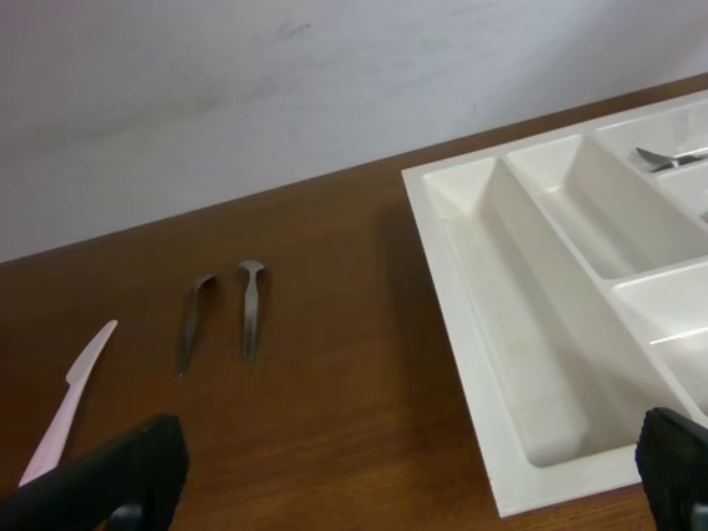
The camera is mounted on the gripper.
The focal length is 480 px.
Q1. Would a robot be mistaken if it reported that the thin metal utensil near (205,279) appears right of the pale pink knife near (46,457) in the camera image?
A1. No

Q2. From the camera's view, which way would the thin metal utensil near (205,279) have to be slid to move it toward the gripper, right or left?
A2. Right

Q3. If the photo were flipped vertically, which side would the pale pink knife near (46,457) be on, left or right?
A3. Left

